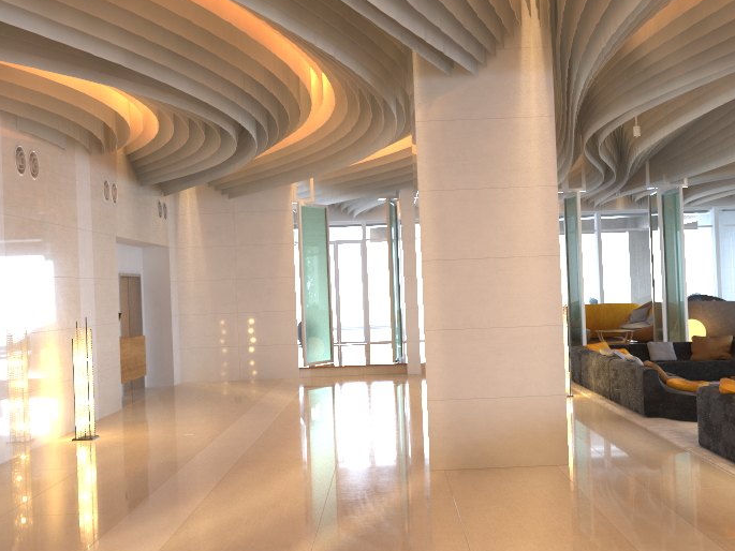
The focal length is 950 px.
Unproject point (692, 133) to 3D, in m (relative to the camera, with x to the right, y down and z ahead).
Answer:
(5.27, -2.30, 15.30)

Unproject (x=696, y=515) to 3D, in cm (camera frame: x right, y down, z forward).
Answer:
(226, 164, 646)

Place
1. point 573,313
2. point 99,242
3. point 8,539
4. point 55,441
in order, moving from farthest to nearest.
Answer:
point 573,313 → point 99,242 → point 55,441 → point 8,539

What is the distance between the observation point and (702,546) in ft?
18.7

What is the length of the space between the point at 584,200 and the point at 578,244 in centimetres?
585

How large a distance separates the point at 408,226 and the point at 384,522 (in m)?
11.8

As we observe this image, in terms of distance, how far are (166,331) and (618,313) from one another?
426 inches

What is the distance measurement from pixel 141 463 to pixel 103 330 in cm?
448

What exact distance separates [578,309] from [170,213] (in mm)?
8102

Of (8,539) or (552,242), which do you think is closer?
(8,539)

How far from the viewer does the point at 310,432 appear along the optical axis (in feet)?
36.5

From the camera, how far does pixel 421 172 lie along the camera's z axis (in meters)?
8.51

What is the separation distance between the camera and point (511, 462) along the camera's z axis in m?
8.45

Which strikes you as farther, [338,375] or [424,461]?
[338,375]

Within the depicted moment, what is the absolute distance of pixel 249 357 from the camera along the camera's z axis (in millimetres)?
18402

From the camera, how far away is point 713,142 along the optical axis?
1514cm

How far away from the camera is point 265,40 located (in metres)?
8.81

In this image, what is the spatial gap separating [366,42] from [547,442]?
3.84 metres

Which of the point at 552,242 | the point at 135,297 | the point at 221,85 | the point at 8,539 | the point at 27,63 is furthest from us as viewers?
the point at 135,297

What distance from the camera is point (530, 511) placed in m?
6.77

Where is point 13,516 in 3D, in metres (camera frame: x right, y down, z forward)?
(-2.73, 1.86, 7.40)

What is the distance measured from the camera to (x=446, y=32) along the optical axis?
7337 mm

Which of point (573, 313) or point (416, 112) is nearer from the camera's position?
point (416, 112)
